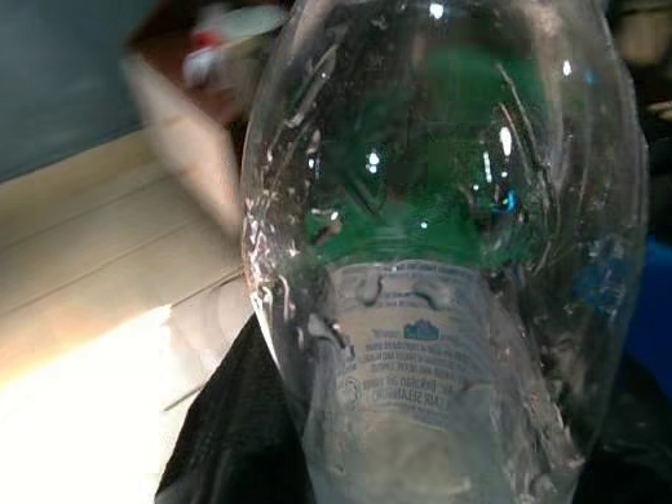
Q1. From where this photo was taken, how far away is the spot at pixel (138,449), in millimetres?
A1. roughly 865 millimetres

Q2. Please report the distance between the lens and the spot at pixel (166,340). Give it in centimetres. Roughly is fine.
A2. roughly 101 centimetres

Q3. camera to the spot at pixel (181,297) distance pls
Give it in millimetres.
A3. roughly 1078 millimetres

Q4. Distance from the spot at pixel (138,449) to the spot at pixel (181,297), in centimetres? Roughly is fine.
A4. roughly 31 centimetres

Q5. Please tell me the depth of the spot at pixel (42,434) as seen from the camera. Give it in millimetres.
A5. roughly 887 millimetres

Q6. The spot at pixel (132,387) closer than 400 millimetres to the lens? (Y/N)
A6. N

